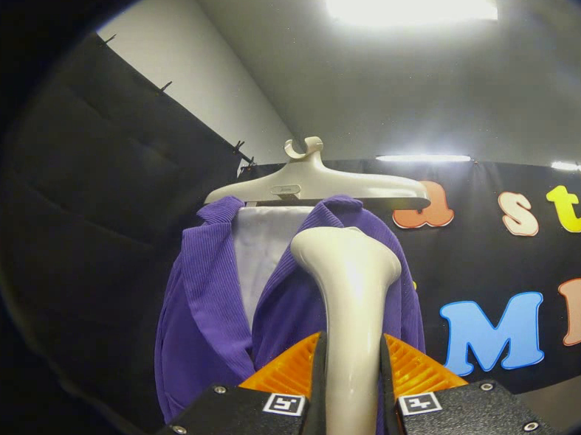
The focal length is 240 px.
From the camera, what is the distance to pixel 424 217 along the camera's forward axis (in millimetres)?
792

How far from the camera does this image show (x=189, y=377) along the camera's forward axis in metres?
0.228

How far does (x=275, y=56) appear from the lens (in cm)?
186.0

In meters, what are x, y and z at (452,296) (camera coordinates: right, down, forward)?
(0.486, 0.284, 0.583)

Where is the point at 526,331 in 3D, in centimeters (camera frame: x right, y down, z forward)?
(68.3, 40.4, 38.0)

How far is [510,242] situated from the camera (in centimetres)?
58.0

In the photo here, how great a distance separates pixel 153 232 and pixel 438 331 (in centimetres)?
103.2

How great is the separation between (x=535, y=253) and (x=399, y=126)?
2359mm

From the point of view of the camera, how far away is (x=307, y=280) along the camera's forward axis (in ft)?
0.769

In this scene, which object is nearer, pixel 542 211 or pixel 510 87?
pixel 542 211

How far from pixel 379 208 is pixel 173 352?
1.207 ft

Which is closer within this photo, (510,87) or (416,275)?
(416,275)

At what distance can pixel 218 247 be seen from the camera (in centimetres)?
30.5

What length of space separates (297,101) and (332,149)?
100.0cm

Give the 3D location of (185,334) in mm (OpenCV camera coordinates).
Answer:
(-147, 164, 258)

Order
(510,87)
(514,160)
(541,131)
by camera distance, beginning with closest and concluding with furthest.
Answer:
(510,87), (541,131), (514,160)

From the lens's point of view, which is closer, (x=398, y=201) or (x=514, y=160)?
(x=398, y=201)

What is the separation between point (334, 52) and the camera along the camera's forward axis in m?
1.684

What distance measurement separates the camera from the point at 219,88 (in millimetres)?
1774

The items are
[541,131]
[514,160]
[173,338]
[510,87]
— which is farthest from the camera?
[514,160]

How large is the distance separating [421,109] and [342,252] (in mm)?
2630

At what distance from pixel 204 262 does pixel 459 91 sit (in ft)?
8.359

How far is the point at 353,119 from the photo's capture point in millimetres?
2537
